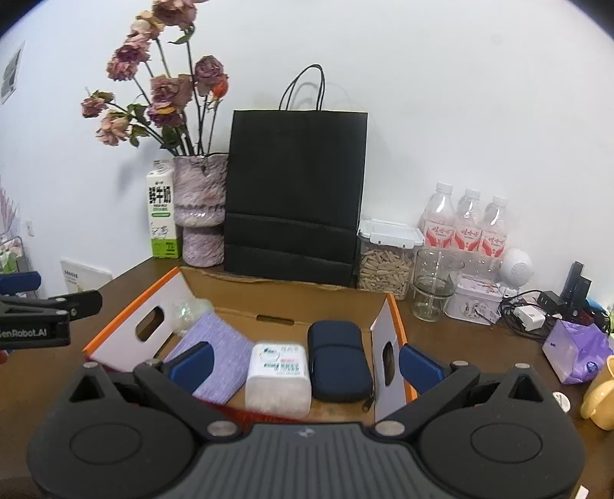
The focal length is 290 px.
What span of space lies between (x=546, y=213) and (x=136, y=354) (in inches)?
31.40

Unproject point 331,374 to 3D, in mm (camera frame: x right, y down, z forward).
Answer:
(26, 107, 303)

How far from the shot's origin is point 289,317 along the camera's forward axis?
436 millimetres

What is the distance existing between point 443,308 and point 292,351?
302mm

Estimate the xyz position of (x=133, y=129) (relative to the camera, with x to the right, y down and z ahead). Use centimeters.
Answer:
(-35.5, -30.1, 44.3)

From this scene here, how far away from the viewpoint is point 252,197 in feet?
1.667

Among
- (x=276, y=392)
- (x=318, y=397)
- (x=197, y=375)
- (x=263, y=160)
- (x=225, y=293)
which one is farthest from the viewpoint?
(x=263, y=160)

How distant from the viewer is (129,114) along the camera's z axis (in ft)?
1.398

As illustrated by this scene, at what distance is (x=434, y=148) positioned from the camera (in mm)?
488

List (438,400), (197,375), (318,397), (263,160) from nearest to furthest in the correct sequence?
(438,400), (197,375), (318,397), (263,160)

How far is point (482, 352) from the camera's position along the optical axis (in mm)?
385

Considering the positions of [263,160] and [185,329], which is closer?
[185,329]

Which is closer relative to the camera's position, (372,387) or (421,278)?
(372,387)

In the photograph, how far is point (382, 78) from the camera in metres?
0.454

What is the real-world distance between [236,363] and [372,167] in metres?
0.445

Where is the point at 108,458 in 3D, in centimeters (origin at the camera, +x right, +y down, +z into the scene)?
(-4.0, 3.6, 3.7)

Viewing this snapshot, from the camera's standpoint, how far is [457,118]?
1.473 feet

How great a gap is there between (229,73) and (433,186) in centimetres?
51.3

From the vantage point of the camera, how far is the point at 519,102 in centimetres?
38.7

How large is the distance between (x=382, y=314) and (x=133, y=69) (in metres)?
0.661

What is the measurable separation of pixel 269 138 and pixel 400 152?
25.7cm

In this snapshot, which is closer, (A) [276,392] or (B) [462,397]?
(B) [462,397]

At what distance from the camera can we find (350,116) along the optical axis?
40.4 cm
